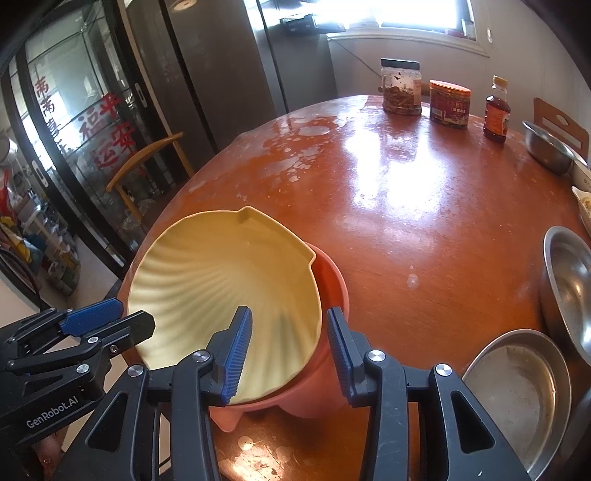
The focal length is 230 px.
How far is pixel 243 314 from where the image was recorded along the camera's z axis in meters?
0.110

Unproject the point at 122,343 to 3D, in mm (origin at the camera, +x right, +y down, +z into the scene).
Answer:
(-97, 52, 97)

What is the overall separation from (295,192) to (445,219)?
6.97 inches

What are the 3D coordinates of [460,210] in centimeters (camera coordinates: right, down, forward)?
(18.9, -4.8, 20.2)

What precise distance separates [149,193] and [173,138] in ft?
2.278

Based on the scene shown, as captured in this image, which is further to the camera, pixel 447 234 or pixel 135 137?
pixel 135 137

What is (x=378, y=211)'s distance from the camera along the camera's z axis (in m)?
0.224

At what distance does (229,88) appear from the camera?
783 mm

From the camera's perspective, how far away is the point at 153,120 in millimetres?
1193

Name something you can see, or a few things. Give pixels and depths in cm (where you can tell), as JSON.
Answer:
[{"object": "orange-lidded tin", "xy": [450, 104], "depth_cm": 31.6}, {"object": "orange bowl", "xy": [325, 333]}, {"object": "reddish tabletop", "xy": [424, 229], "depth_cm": 19.6}, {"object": "black lid", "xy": [400, 64]}]

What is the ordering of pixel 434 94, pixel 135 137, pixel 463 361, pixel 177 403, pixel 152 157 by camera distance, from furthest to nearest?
pixel 152 157 → pixel 135 137 → pixel 434 94 → pixel 463 361 → pixel 177 403

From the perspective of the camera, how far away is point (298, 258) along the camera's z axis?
161 mm

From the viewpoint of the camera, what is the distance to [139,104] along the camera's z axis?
1.044 meters

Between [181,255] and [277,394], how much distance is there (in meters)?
0.136

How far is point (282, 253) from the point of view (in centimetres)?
16.9

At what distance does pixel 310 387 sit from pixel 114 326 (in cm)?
11.9

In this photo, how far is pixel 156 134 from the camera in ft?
4.182

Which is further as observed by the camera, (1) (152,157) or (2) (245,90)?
(1) (152,157)
